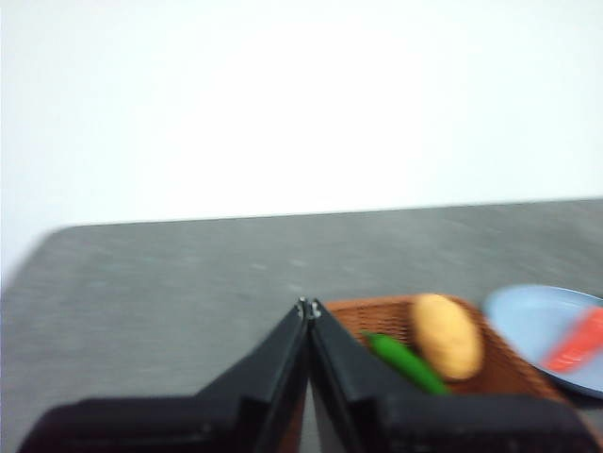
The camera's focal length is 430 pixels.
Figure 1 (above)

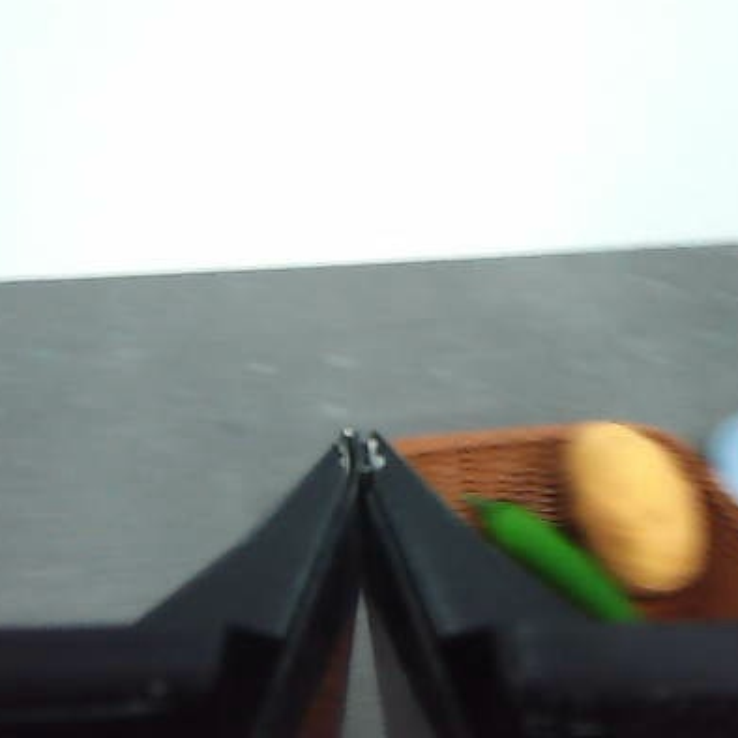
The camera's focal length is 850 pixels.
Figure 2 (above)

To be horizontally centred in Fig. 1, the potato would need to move left.
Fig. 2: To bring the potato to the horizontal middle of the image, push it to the left.
